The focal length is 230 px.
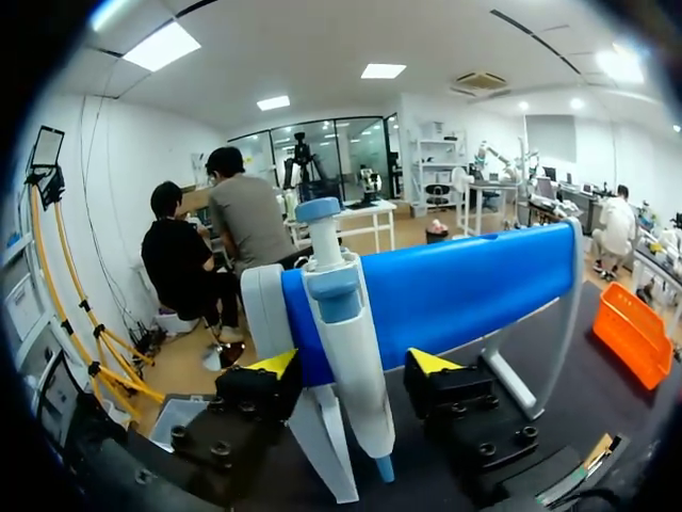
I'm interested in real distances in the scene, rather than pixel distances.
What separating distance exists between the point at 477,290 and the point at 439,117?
5.03m

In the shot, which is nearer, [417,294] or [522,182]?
[417,294]

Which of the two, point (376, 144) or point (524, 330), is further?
point (376, 144)

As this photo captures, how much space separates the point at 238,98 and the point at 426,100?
358.1cm

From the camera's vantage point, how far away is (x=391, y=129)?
474.2cm

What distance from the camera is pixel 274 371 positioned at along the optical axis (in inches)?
3.23

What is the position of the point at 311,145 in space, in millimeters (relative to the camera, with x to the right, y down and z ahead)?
(-971, -2924, 4828)

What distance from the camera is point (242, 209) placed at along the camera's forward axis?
1.01 meters

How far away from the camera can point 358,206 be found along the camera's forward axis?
5.515 feet

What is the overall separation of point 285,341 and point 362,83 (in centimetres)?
441.5

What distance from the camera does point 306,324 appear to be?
0.360 ft

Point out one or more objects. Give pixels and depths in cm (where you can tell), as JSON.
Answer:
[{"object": "pipette", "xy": [338, 330], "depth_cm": 8.6}, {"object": "orange bin", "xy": [628, 332]}, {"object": "dark tabletop", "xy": [583, 381]}, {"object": "blue stand", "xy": [468, 286], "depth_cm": 12.8}]

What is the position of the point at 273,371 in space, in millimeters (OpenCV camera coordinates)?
(-32, 43, 82)

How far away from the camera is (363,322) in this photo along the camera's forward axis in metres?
0.09

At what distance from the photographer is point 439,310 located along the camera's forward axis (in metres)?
0.13

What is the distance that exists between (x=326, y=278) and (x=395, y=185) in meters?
5.89

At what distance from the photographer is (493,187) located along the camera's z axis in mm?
2463
